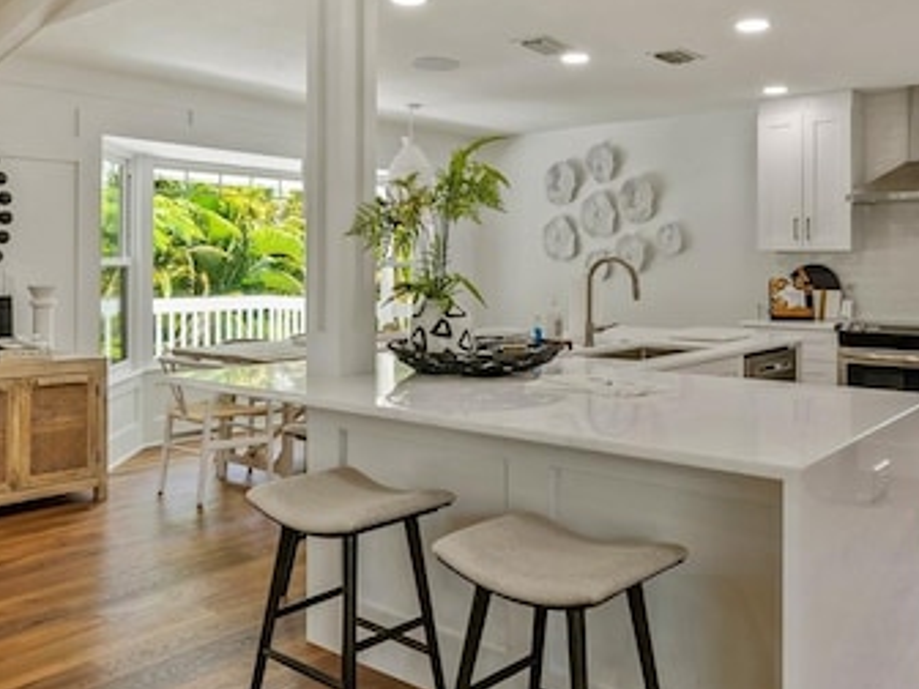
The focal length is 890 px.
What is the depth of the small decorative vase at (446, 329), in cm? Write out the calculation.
Opposite edges: (410, 330), (473, 330)
Actual size ≈ 20.4 cm
Size in pixels = 473 - 410 = 63 px
Depth = focal length × actual size / size in pixels = 890 × 20.4 / 63 = 288.2 cm
